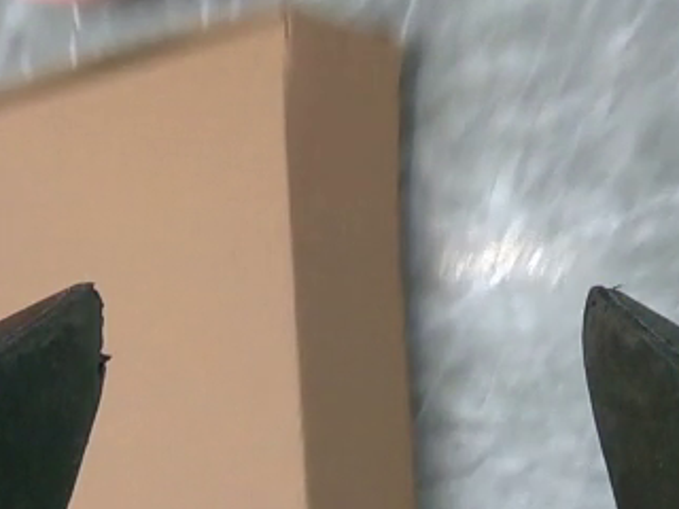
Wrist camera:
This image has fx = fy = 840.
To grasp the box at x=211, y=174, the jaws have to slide left.
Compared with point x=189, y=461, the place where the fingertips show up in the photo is higher.
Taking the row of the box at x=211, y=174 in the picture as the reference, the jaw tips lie below it.
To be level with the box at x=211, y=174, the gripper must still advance 13 cm.
